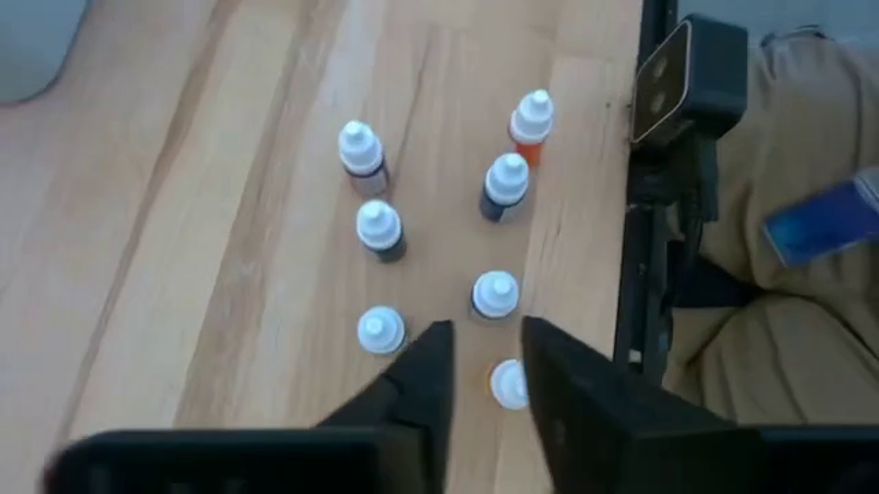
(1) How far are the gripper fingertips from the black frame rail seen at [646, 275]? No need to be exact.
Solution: 13 centimetres
